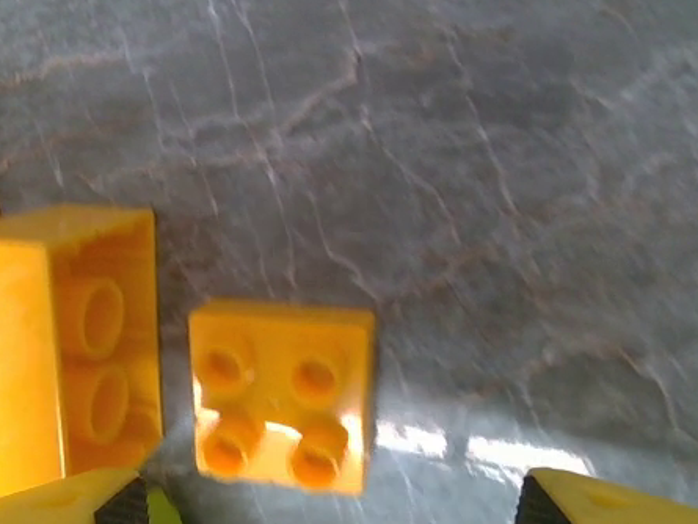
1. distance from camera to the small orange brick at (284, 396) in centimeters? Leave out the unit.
10.6
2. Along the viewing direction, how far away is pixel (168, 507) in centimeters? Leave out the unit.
12.1
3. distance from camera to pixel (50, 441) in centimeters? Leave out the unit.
9.0
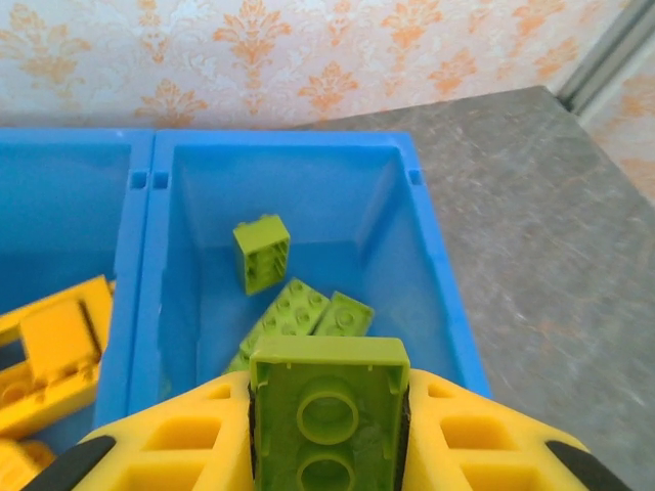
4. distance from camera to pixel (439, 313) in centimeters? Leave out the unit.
20.2
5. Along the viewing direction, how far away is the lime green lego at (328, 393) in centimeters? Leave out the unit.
7.4
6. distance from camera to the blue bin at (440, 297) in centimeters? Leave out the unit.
20.1
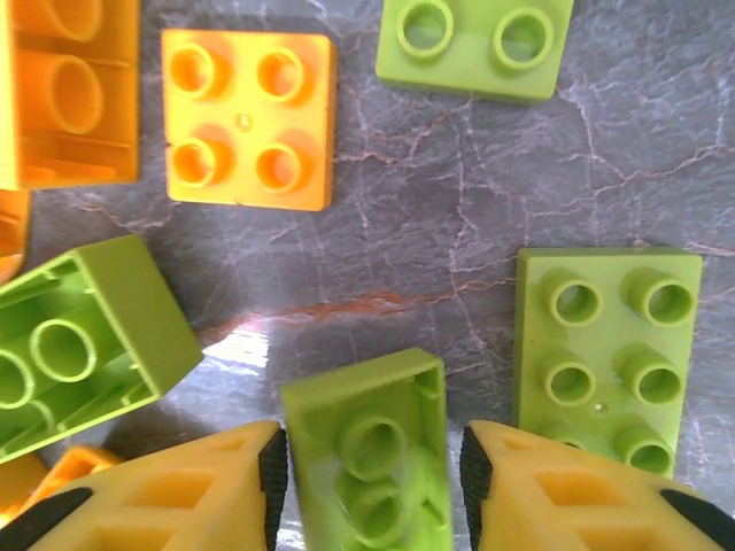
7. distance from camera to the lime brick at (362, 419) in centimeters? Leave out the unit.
8.7
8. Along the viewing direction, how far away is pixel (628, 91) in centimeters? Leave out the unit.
8.4
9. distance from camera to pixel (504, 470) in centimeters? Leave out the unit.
6.9
